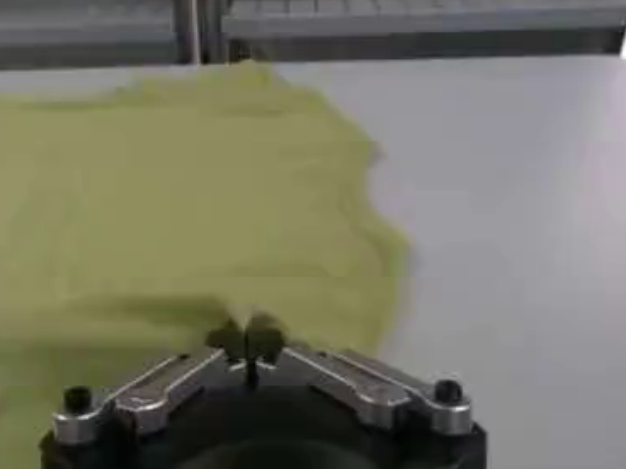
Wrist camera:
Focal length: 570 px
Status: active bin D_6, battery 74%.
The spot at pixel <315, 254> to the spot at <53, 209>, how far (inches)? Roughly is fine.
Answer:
Roughly 8 inches.
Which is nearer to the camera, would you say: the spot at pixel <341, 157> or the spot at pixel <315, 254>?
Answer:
The spot at pixel <315, 254> is closer.
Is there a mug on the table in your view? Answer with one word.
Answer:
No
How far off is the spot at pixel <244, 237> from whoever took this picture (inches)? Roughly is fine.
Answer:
Maybe 15 inches.
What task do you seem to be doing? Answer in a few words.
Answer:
Handling or folding cloth.
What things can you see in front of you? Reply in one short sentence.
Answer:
I can see a yellow-green cloth on a pale table, my gripper, and grey metal structures at the back.
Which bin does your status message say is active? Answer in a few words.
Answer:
D_6
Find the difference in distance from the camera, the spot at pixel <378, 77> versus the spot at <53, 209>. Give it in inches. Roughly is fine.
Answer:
My estimate is 9 inches.
